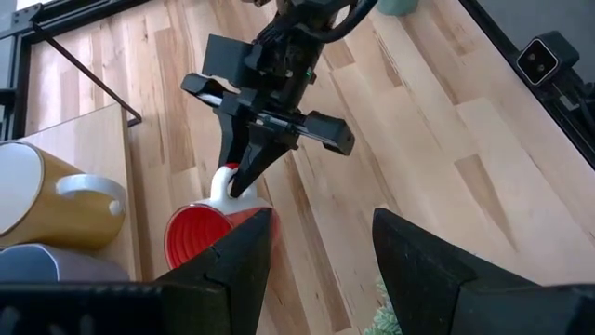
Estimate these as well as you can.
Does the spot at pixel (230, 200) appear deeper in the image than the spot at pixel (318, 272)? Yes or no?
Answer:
No
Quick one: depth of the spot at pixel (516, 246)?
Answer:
32.1 cm, roughly.
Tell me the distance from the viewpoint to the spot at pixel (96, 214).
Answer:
About 30.9 cm from the camera.
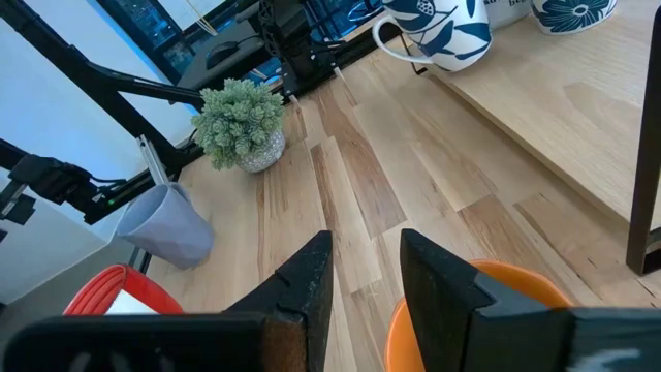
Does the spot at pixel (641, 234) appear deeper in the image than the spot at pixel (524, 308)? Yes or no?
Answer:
Yes
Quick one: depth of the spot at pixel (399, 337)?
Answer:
17.2 cm, roughly.
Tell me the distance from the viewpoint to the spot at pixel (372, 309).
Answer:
About 29.6 cm from the camera.
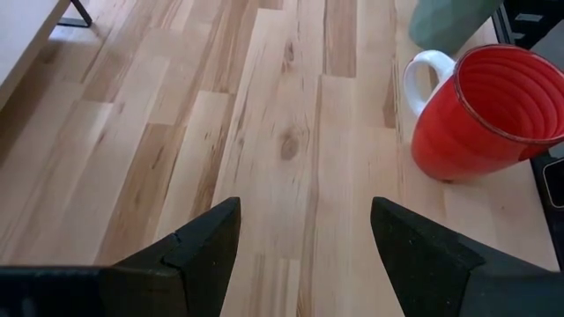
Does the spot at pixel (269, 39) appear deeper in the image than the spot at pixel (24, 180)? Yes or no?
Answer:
Yes
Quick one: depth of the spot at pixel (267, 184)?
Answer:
27.7 cm, roughly.
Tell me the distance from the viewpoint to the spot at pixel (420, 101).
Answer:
About 27.4 cm from the camera.
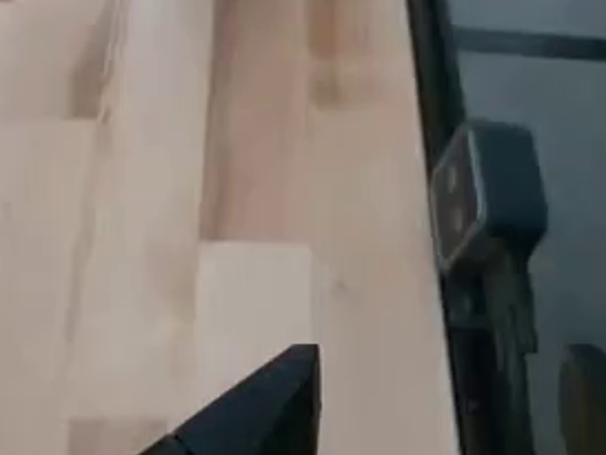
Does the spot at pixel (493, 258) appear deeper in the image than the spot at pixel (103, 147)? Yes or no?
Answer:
No
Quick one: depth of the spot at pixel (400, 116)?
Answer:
32.9 cm, roughly.
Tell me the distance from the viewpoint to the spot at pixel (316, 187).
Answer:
About 30.6 cm from the camera.
